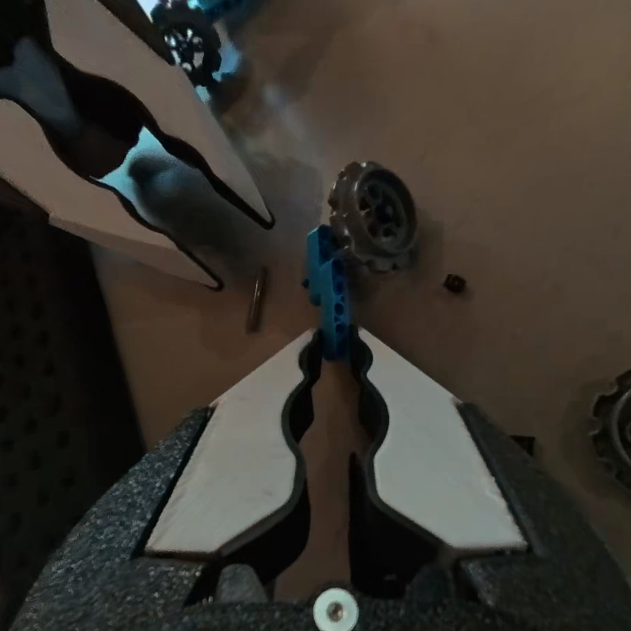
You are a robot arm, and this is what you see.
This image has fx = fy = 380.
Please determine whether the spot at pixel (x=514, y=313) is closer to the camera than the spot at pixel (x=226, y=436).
nope

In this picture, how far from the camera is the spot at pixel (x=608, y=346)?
0.111 meters

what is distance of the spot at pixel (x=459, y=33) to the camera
0.174 meters

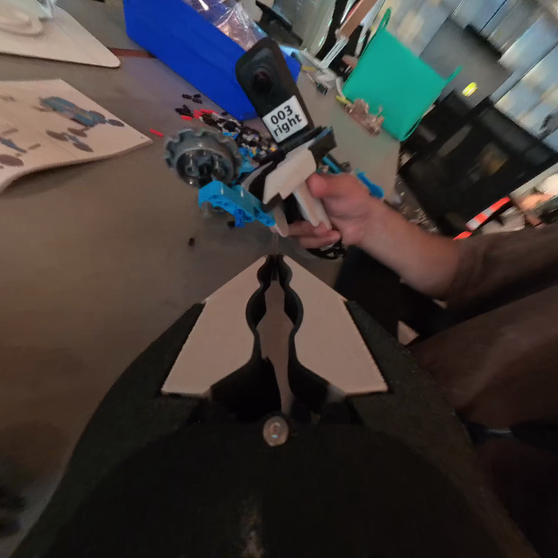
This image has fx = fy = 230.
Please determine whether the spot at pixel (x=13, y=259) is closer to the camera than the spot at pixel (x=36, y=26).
yep

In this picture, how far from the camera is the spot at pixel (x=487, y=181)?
1.058 meters

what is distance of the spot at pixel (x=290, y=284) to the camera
0.106 meters

